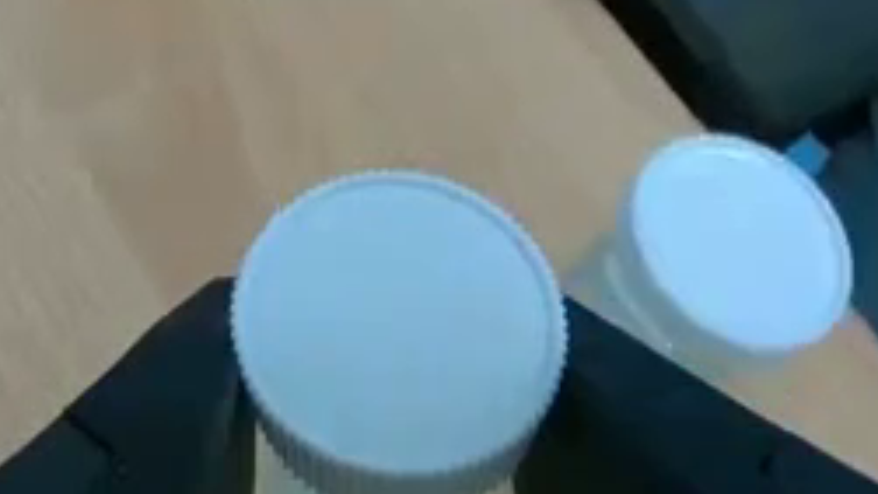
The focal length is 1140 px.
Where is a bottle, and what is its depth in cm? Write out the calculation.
Location: (400, 320)
Edges: (258, 414), (564, 359)
Size in the image = sqrt((564 - 258)**2 + (414 - 359)**2) = 311 px
True size ~ 2.4 cm
Distance from the camera = focal length * true size / size in the image = 1140 * 2.4 / 311 = 8.8 cm
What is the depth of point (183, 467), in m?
0.07
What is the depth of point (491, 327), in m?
0.09
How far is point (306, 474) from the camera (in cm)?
8.9
